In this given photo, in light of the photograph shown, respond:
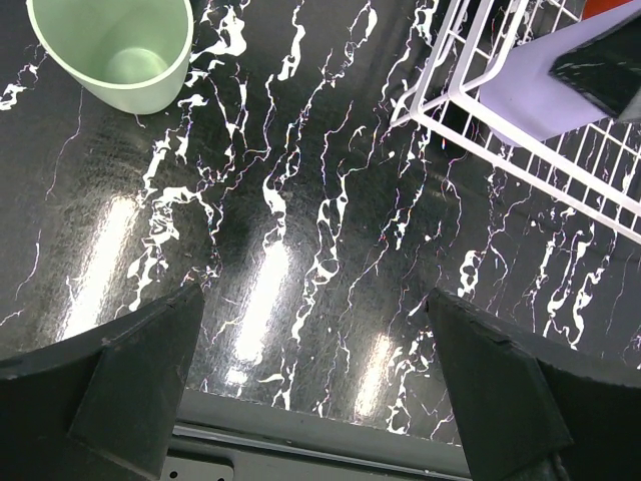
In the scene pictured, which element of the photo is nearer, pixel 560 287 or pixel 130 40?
pixel 130 40

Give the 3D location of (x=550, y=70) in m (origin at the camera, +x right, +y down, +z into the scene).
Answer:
(0.167, -0.127, 0.282)

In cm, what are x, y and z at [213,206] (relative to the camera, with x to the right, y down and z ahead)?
(-9.0, -3.1, 32.6)

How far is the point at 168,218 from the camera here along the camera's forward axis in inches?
12.44

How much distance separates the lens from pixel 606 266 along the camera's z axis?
470mm

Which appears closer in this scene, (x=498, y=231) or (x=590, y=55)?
(x=590, y=55)

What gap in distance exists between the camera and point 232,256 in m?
0.33

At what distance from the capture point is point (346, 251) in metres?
0.36

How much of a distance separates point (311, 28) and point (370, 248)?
204 millimetres

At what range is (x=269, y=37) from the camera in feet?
1.09

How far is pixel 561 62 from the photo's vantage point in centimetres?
26.2

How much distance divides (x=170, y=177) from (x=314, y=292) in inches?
6.20

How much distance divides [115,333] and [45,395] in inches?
1.18

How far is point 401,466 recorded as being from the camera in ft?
1.33

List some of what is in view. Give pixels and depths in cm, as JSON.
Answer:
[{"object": "pale green cup", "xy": [120, 50], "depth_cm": 29.5}]

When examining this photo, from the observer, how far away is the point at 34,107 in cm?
28.3

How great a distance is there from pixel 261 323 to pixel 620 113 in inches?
11.60

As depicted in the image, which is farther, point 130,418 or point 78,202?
point 78,202
